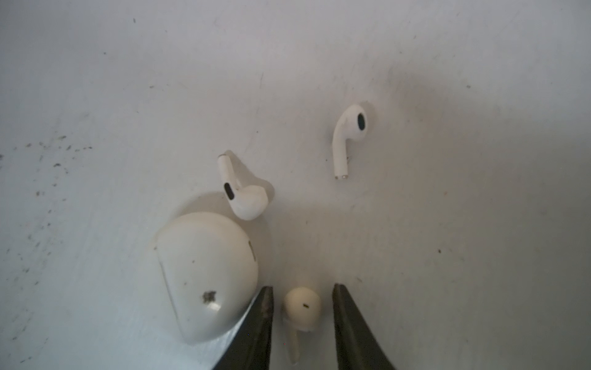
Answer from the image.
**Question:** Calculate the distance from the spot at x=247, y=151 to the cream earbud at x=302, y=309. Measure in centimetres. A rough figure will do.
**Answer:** 8 cm

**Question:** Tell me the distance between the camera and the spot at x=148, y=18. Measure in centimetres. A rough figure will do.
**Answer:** 11 cm

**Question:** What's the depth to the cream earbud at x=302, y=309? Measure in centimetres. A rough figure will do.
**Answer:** 10 cm

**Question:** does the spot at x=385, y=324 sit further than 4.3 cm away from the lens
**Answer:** yes

